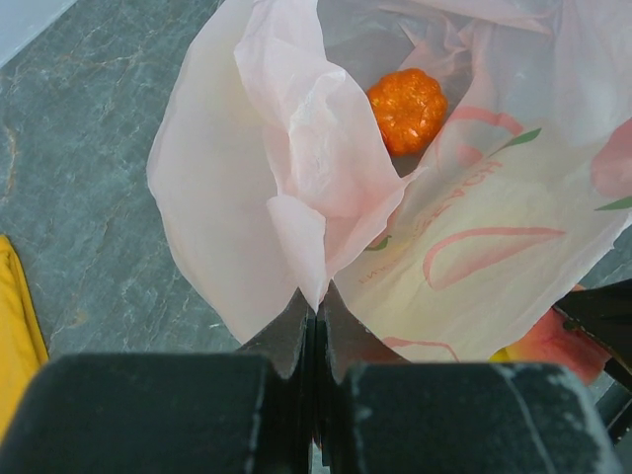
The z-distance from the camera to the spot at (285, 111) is 0.143 m.
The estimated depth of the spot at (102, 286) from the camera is 0.396 m.
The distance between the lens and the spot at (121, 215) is 0.405 m.
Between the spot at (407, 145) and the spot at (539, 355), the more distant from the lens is the spot at (407, 145).
